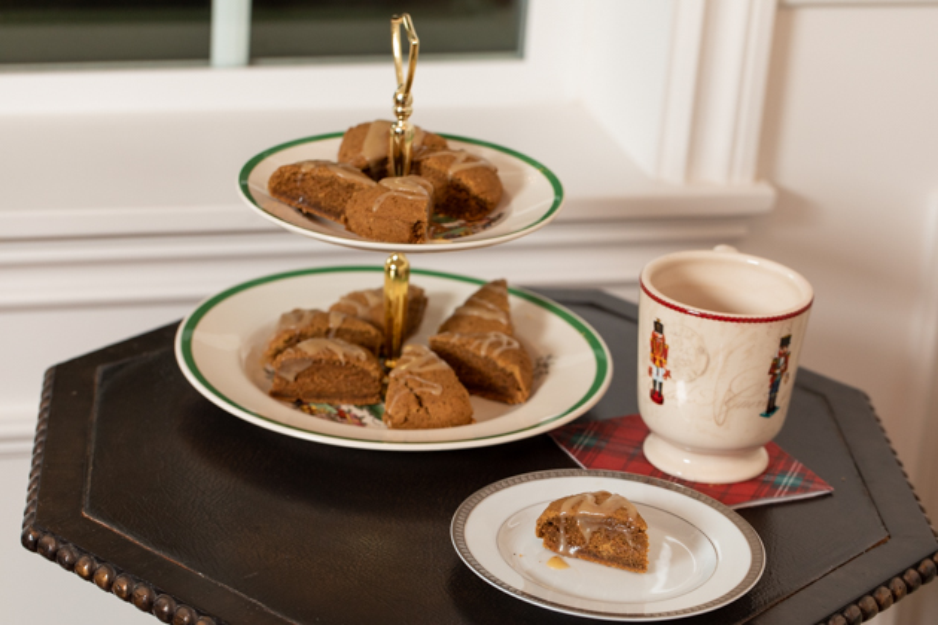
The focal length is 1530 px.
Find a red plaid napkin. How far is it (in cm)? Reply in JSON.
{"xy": [632, 460], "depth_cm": 87.4}
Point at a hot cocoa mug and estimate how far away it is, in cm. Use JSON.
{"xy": [716, 359], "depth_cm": 81.8}
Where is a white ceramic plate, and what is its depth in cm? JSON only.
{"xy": [262, 302], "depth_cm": 98.6}
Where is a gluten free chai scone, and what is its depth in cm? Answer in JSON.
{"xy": [486, 347], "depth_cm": 90.4}
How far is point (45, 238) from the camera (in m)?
1.117
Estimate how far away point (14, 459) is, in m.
1.213
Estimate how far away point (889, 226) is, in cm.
123.3
